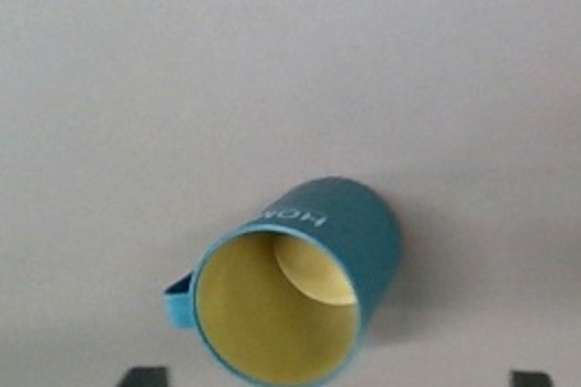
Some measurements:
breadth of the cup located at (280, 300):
0.11 metres.
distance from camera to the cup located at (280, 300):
0.45 metres.
